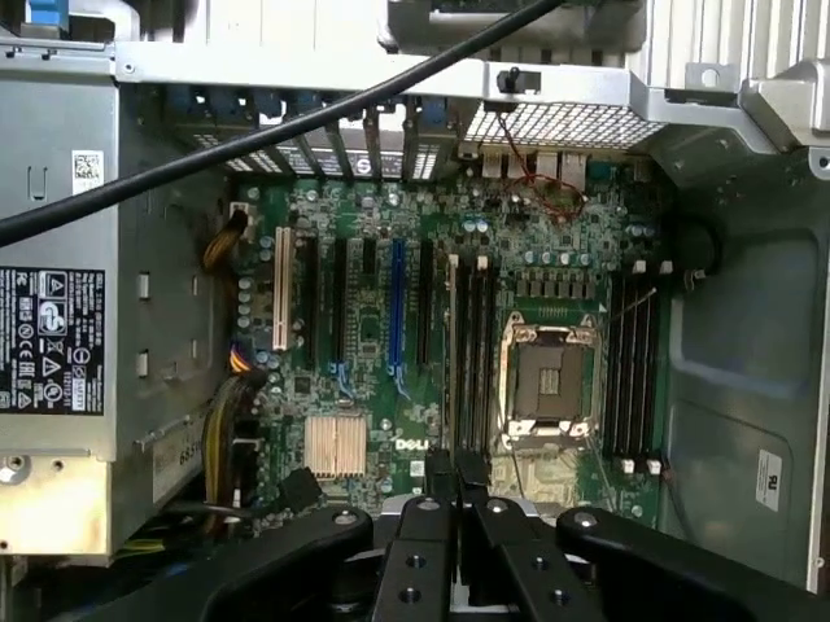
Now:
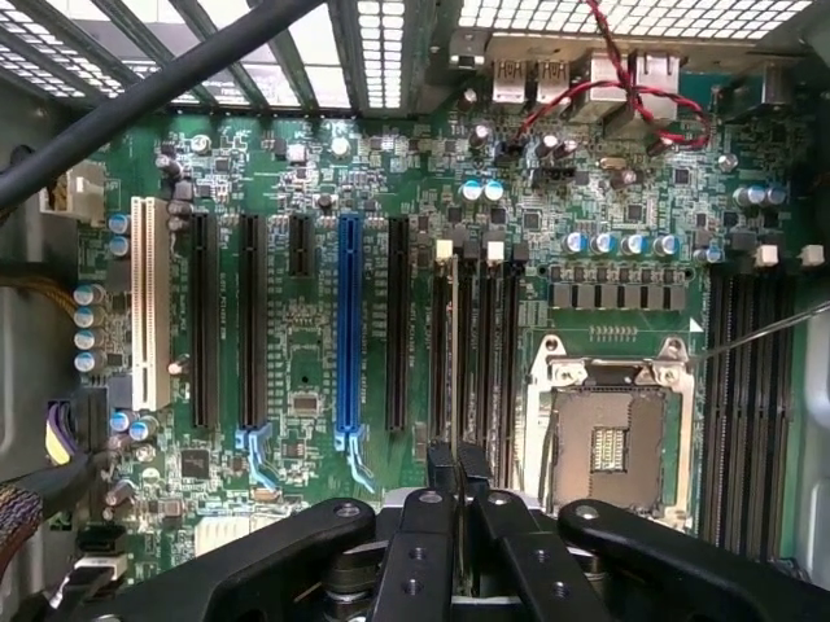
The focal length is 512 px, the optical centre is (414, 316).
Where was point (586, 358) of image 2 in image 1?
[536, 325]
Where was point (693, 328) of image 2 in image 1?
[601, 309]
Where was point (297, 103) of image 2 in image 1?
[370, 174]
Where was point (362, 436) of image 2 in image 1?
[403, 369]
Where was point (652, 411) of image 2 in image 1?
[576, 358]
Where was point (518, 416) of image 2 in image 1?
[495, 360]
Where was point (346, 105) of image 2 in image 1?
[398, 176]
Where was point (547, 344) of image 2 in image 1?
[513, 317]
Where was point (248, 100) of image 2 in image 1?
[342, 171]
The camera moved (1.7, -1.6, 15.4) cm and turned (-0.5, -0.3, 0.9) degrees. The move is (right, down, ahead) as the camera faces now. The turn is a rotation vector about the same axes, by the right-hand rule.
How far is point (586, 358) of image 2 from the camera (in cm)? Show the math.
In image 1: (536, 325)
Lens distortion: small
With the camera's turn undone = (536, 325) rotated by (0.5, 0.3, -0.9) degrees = (539, 319)
Disparity in x = 539 - 586 = -47 px
Pixels from centre = 539 - 414 = 125 px
Depth = (focal length × move right - pixels from centre × move ahead) / disparity = (512 × 1.7 - 125 × 15.4) / (-47) = (870.4 - 1925) / (-47) = -1054.6 / (-47) = 22.4 cm
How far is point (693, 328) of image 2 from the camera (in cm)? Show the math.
In image 1: (601, 309)
Lens distortion: small
With the camera's turn undone = (601, 309) rotated by (0.5, 0.3, -0.9) degrees = (604, 302)
Disparity in x = 604 - 693 = -89 px
Pixels from centre = 604 - 414 = 190 px
Depth = (focal length × move right - pixels from centre × move ahead) / disparity = (512 × 1.7 - 190 × 15.4) / (-89) = (870.4 - 2926) / (-89) = -2055.6 / (-89) = 23.1 cm
